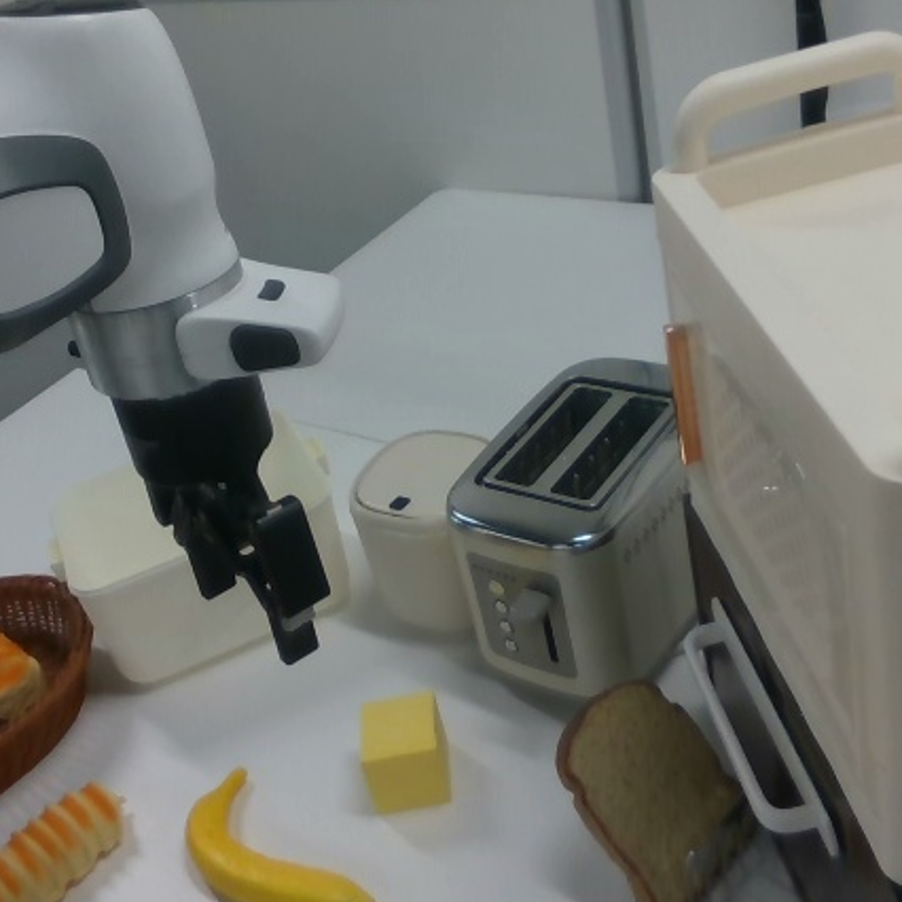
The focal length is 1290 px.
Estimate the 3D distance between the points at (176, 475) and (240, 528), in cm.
4.4
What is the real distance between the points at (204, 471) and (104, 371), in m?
0.070
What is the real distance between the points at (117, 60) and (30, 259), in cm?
9.5
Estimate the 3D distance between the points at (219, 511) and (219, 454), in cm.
4.1
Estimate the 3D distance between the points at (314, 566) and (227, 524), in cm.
5.3
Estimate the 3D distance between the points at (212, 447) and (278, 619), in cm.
10.3
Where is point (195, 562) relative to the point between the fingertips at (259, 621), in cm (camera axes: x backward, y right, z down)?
-1.5, -3.9, -3.2
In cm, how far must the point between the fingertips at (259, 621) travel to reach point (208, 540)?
5.7
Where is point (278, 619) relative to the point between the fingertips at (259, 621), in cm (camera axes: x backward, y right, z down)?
5.6, 1.6, -0.9
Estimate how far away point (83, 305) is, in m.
0.607
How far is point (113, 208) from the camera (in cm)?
55.6
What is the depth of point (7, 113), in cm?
53.0
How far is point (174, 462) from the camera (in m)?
0.639
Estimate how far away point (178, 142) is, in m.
0.575
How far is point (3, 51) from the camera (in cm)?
53.7
